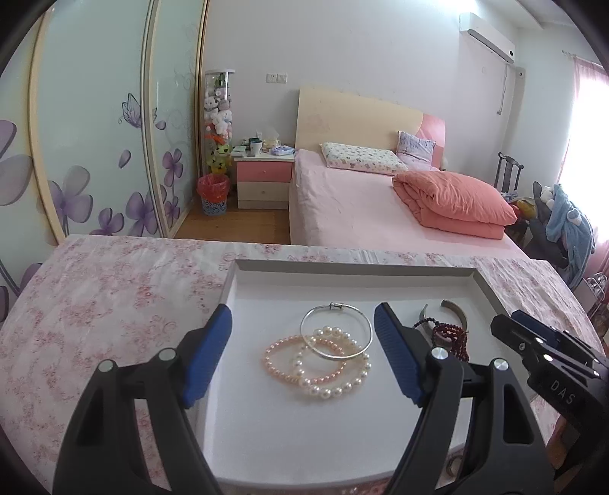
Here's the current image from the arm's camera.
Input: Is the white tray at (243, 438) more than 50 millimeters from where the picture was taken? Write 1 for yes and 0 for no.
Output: 1
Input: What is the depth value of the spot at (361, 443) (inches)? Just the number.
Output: 5.0
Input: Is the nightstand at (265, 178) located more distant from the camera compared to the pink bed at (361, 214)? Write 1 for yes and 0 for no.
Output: 1
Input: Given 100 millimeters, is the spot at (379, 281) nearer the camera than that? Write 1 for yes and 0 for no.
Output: 0
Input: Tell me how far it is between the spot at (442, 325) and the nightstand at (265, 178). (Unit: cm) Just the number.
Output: 173.2
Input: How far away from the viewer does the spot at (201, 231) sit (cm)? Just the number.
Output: 159.9
